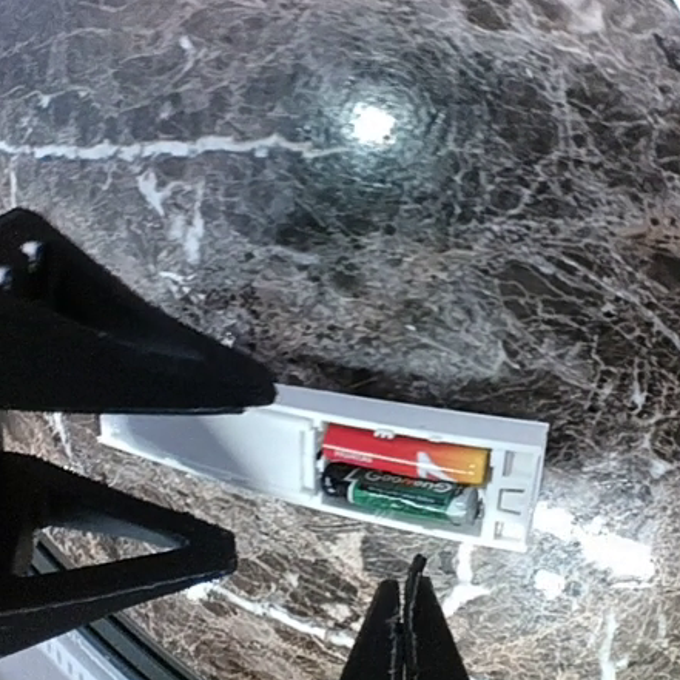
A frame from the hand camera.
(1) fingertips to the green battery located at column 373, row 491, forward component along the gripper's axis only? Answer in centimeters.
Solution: 3.8
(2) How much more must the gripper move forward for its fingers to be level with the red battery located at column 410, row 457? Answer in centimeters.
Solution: 3.9
